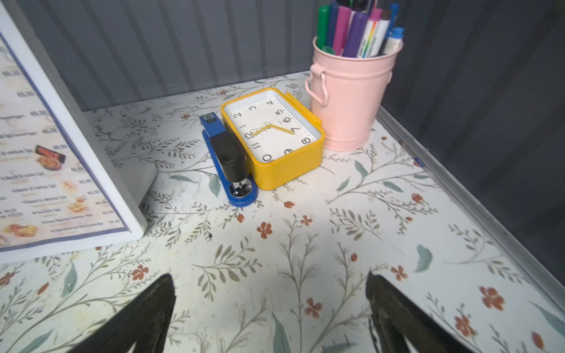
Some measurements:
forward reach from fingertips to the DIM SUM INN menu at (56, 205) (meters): 0.09
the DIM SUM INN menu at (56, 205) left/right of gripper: left
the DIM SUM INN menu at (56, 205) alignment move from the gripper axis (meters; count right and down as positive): [-0.21, 0.02]
